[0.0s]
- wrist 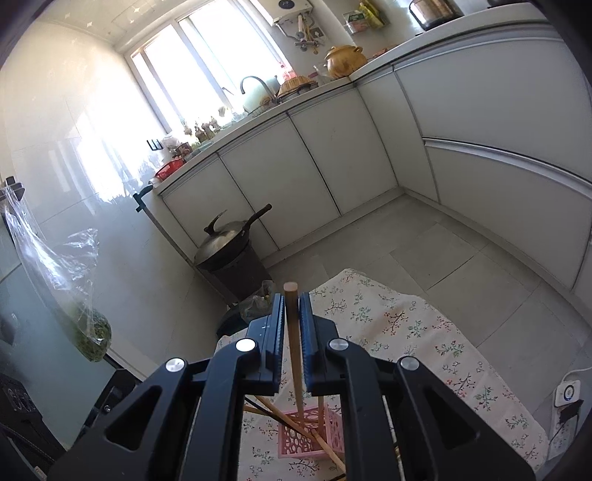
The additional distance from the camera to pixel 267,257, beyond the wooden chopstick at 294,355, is 119.5 cm.
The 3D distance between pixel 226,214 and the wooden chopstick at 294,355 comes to 112.1 cm.
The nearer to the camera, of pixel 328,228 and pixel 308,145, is pixel 308,145.
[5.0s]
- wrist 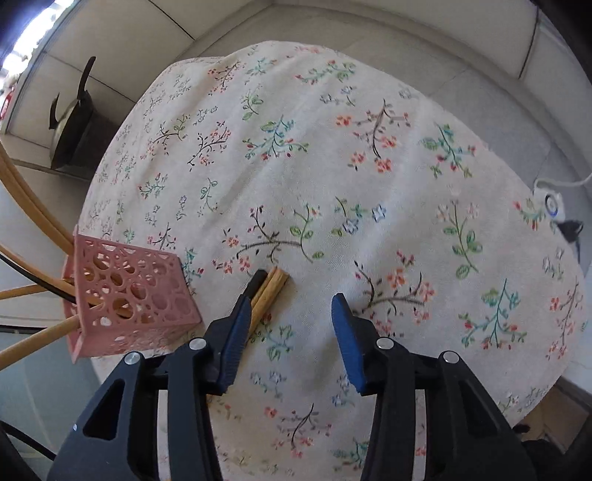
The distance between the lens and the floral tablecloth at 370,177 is 13.0 cm.
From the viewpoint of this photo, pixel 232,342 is 8.2 cm away.
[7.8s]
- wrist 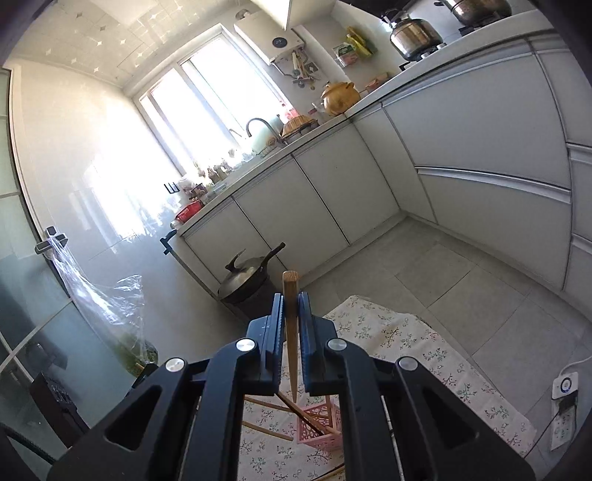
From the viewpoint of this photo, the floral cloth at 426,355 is 37.2 cm away.
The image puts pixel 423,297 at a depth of 80.1 cm.
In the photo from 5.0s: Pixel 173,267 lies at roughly 17.4 cm from the camera.
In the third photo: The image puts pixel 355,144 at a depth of 116.6 cm.
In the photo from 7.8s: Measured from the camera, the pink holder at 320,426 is 31.4 cm away.
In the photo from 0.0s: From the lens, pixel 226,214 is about 116.6 cm away.
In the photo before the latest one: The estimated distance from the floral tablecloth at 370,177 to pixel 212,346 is 12.4 cm.
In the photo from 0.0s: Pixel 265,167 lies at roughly 109.2 cm from the camera.
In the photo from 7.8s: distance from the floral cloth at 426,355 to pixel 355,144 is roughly 112.5 cm
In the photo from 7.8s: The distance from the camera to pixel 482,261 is 69.9 cm.
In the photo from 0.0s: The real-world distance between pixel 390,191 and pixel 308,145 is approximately 55.9 cm.
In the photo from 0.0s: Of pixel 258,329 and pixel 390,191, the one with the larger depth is pixel 390,191.
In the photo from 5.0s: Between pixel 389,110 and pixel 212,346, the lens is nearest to pixel 212,346.
